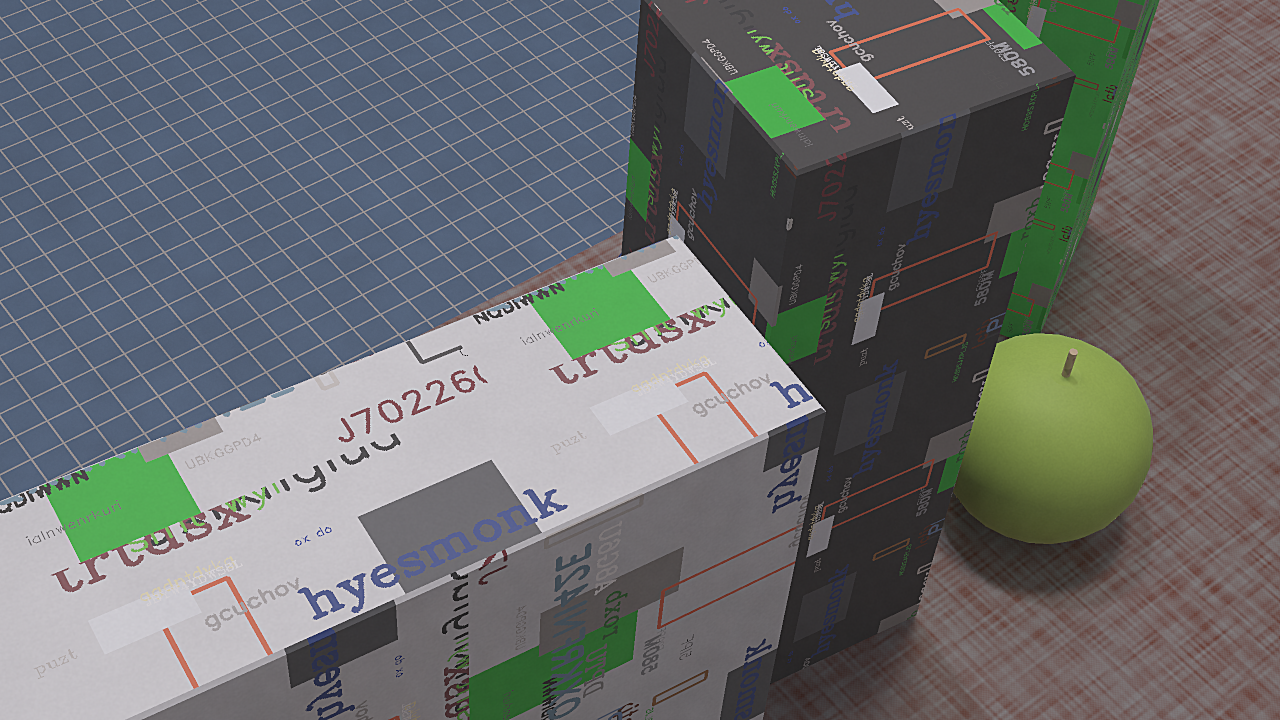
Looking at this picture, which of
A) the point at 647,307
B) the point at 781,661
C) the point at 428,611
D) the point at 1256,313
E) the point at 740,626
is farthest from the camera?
the point at 1256,313

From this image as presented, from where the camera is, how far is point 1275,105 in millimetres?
758

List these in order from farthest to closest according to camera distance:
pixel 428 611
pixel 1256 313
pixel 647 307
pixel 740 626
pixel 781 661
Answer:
pixel 1256 313 > pixel 781 661 > pixel 740 626 > pixel 647 307 > pixel 428 611

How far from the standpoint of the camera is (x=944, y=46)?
433mm

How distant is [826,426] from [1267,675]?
0.190 metres

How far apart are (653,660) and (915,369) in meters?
0.118

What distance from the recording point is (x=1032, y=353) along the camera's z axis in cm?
58.5

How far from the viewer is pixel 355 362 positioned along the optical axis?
0.374m

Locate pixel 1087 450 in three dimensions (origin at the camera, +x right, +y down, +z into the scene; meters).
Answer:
(0.130, 0.026, 0.570)

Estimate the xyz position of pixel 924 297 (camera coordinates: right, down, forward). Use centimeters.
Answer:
(6.7, -1.5, 46.4)

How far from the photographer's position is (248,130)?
1676 mm

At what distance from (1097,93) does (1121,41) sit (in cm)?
2.1

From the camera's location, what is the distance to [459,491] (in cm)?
35.6

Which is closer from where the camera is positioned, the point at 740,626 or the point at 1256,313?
the point at 740,626

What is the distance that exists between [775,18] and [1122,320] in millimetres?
284

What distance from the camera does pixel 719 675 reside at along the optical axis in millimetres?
430

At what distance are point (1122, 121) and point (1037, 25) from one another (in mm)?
183

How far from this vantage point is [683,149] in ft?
1.468

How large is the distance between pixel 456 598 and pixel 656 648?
0.068 meters

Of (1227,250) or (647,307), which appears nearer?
(647,307)

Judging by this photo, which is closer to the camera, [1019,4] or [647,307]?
[647,307]

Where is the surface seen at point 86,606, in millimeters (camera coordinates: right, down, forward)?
(-94, 42, 335)

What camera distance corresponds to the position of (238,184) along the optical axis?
64.24 inches
